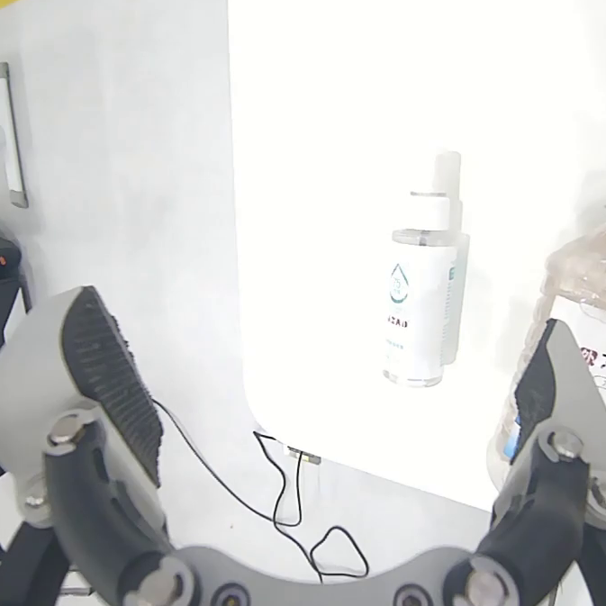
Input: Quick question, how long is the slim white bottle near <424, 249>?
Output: Estimated 11.6 cm.
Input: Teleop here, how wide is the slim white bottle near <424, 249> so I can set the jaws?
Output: The slim white bottle near <424, 249>: about 3.7 cm.
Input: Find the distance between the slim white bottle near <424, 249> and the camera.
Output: Around 24.4 cm.
